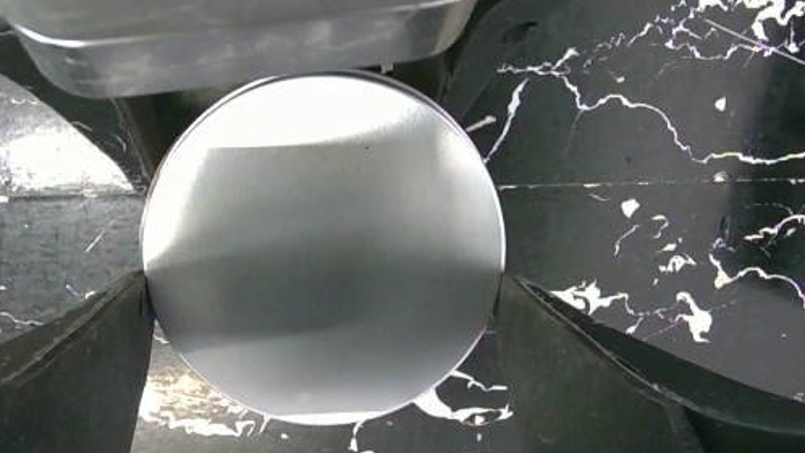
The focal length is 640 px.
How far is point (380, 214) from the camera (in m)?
0.141
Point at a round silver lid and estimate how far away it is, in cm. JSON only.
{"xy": [322, 230], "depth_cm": 14.1}
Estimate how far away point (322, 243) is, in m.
0.141
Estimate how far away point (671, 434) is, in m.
0.072
